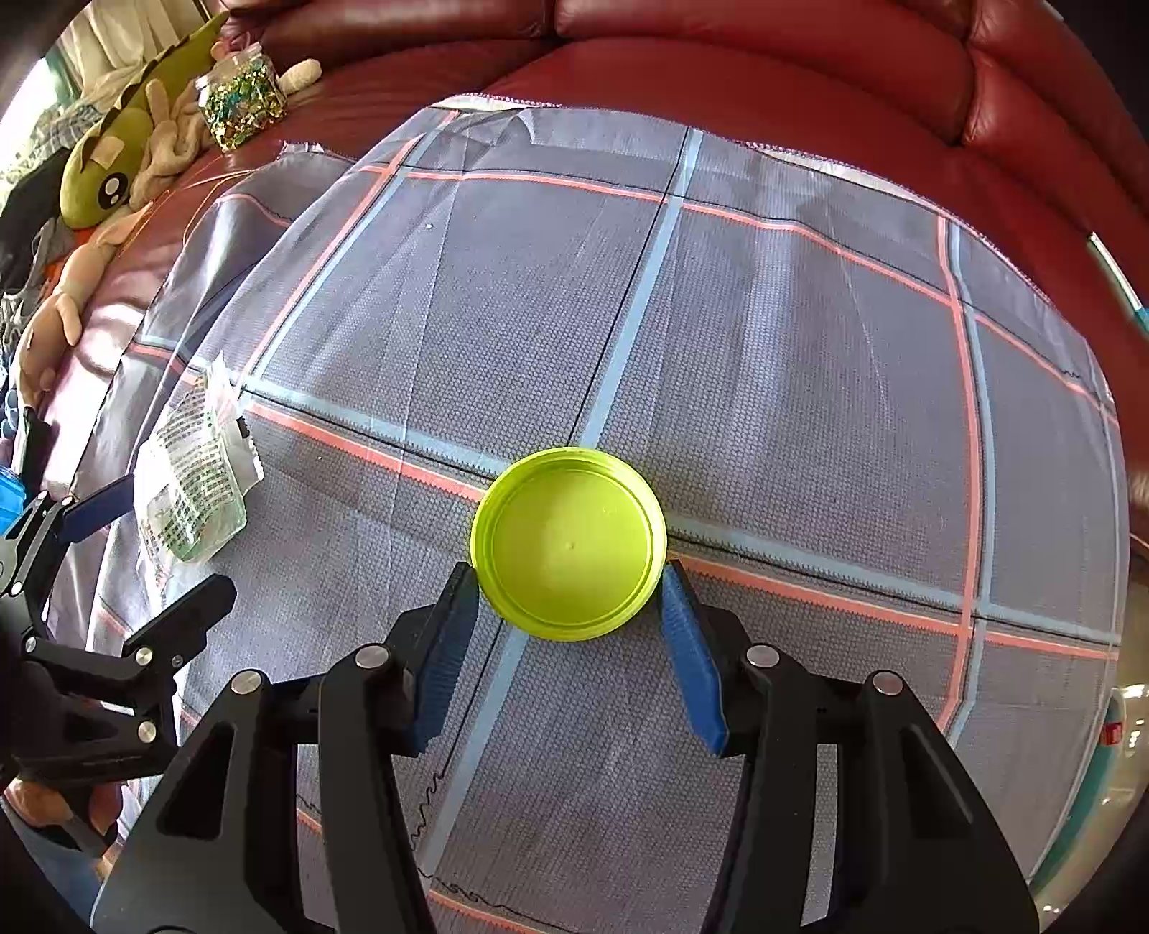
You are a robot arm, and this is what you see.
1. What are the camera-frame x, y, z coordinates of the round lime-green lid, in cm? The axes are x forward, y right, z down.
(12.9, 0.0, 2.0)
